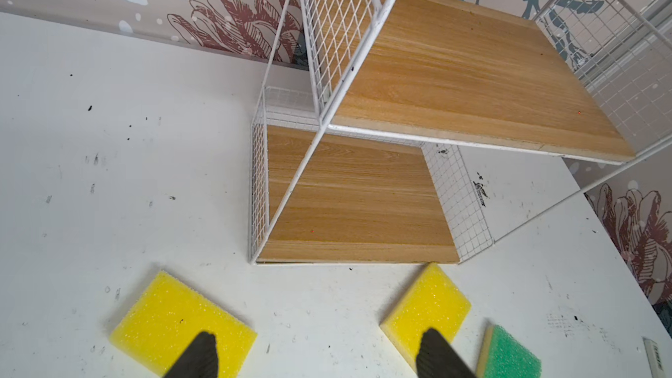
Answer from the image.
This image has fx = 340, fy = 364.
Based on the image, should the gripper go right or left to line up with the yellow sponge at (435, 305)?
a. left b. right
b
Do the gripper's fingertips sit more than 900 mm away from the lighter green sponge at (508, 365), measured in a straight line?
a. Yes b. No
b
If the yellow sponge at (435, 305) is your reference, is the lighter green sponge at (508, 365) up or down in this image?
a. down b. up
a
